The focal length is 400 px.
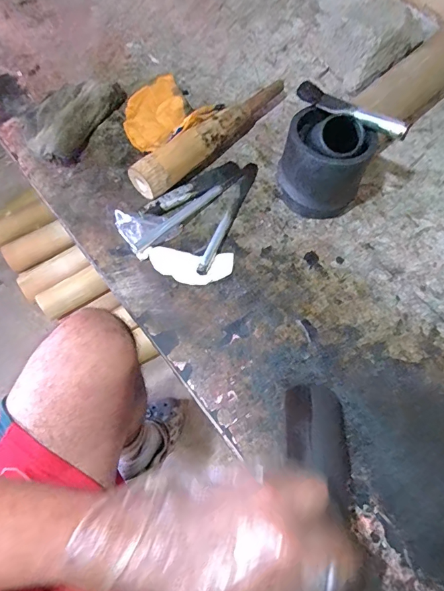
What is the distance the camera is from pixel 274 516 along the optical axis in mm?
261

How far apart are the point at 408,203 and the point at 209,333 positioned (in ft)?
1.099

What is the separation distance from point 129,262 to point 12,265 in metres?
0.680

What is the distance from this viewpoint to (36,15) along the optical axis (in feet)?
2.292

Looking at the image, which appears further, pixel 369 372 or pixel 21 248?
pixel 21 248

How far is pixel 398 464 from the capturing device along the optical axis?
0.420 meters

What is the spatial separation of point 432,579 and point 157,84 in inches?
27.67

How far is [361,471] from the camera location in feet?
1.360

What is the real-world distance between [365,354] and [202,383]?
0.623 ft

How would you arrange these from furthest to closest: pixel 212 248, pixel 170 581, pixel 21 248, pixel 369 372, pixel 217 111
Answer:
pixel 21 248 > pixel 217 111 > pixel 212 248 > pixel 369 372 > pixel 170 581

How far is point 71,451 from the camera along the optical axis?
15.70 inches

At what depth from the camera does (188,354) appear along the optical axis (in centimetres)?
45.8

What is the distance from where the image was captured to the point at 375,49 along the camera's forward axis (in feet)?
1.891

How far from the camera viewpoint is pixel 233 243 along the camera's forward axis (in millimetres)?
523

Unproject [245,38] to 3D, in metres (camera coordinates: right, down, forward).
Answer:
(0.041, -0.444, 0.699)

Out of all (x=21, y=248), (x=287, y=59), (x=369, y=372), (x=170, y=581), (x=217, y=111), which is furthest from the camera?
(x=21, y=248)

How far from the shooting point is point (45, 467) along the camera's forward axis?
0.386 meters

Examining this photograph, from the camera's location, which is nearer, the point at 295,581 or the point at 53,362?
the point at 295,581

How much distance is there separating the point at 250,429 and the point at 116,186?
364mm

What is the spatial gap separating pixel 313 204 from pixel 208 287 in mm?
175

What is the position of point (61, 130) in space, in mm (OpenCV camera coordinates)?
(-218, -224, 550)

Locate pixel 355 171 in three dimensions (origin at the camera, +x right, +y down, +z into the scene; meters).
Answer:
(0.154, -0.143, 0.467)

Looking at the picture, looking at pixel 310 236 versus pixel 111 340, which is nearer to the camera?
pixel 111 340
